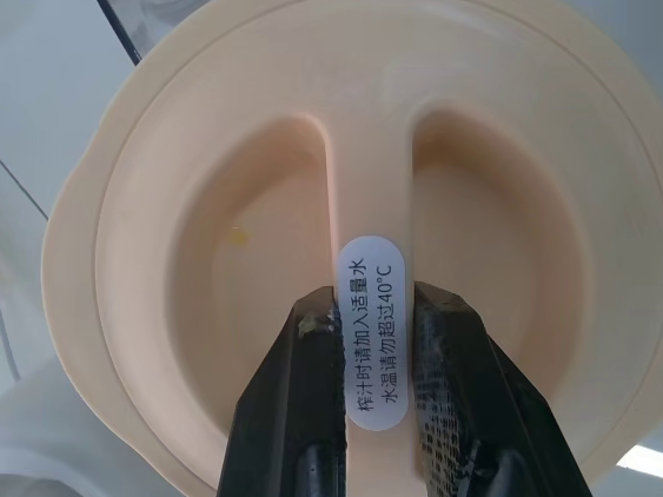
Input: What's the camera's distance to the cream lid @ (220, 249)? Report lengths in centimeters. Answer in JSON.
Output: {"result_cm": 11}
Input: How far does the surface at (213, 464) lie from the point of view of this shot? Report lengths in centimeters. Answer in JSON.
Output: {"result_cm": 10}
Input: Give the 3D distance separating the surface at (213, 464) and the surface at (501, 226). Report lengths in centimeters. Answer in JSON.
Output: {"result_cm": 9}
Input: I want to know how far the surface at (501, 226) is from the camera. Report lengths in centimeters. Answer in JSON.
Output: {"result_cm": 11}
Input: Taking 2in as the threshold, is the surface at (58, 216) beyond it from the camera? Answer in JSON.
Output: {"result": true}
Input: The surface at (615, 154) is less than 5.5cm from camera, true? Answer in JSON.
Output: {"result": false}
